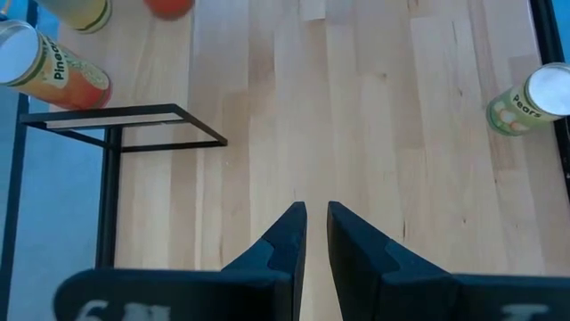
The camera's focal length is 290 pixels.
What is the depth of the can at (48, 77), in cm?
31.6
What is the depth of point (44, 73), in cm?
29.2
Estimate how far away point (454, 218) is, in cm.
42.8
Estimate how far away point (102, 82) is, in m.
0.361
